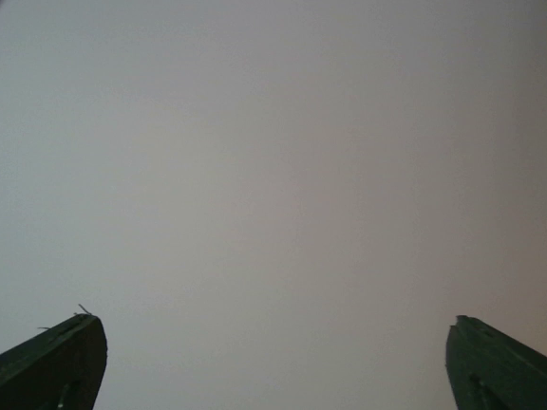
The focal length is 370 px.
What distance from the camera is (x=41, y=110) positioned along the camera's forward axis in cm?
51.3

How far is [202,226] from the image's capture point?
49.5 centimetres

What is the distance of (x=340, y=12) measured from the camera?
0.622 metres

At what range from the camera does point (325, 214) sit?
1.707 feet

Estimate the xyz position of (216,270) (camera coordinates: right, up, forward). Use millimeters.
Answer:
(-74, -85, 481)

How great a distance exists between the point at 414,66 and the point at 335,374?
0.488m

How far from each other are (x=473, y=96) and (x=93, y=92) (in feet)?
1.939

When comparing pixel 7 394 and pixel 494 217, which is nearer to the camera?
pixel 7 394

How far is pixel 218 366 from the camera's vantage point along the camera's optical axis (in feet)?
1.478

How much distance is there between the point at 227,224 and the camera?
500 mm

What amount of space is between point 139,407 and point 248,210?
10.67 inches

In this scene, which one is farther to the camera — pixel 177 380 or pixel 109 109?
pixel 109 109

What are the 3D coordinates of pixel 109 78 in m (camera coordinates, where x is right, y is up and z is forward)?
(-0.239, 0.185, 0.539)

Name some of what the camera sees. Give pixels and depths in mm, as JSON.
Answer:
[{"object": "wall", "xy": [276, 317], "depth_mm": 475}]

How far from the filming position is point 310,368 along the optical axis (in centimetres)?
46.2

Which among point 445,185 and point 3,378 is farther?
point 445,185

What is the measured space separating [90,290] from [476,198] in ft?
1.803

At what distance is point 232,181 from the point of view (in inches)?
20.35
